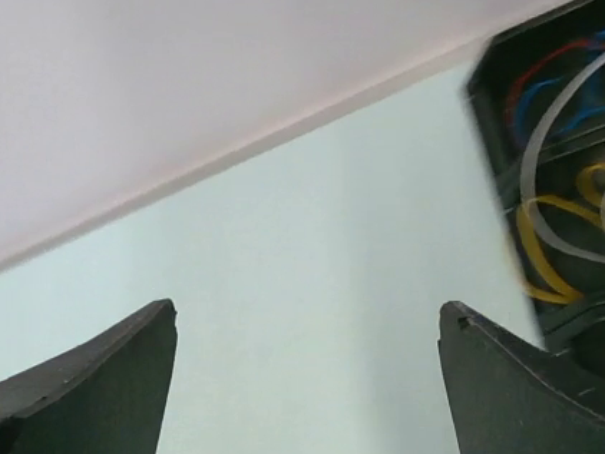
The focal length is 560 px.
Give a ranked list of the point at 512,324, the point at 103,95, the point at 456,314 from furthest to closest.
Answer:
the point at 103,95, the point at 512,324, the point at 456,314

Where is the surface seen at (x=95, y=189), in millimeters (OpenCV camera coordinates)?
(-277, -49, 754)

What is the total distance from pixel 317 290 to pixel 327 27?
0.259m

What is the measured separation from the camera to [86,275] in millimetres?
758

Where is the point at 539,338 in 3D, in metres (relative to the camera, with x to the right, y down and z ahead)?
(0.183, 0.086, 0.426)

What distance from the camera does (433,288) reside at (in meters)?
0.492

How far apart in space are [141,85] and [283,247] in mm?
226

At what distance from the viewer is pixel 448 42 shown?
589 mm

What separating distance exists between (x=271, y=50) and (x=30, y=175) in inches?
14.09

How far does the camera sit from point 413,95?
1.910 ft

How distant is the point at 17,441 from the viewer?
0.229 ft

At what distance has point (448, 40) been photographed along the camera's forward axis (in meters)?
0.588

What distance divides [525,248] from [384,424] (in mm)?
187

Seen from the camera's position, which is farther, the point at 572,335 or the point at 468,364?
the point at 572,335

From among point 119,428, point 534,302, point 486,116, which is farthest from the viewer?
point 486,116

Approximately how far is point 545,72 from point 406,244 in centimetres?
19.6

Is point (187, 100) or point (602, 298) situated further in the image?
point (187, 100)

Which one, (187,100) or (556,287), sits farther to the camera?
(187,100)

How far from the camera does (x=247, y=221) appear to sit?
2.097 ft

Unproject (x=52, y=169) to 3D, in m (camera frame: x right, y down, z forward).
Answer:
(-0.313, -0.071, 0.706)

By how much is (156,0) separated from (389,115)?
250 millimetres

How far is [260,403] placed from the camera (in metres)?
0.541

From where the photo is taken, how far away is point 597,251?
1.311ft
